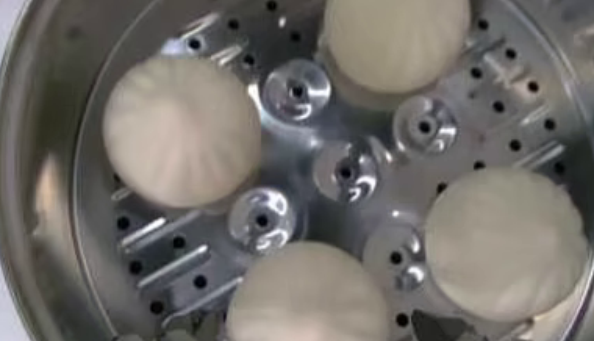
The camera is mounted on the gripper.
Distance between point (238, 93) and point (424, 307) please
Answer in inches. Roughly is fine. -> 6 inches
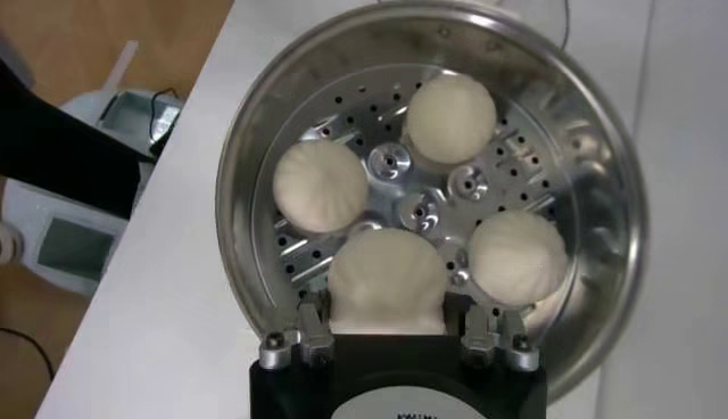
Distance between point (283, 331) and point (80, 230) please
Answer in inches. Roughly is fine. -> 41 inches
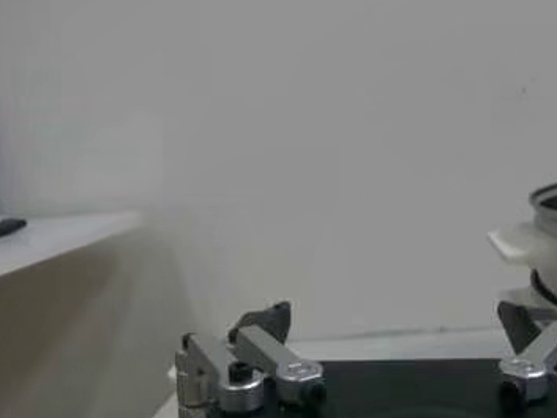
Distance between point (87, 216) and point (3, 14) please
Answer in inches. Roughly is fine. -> 12 inches
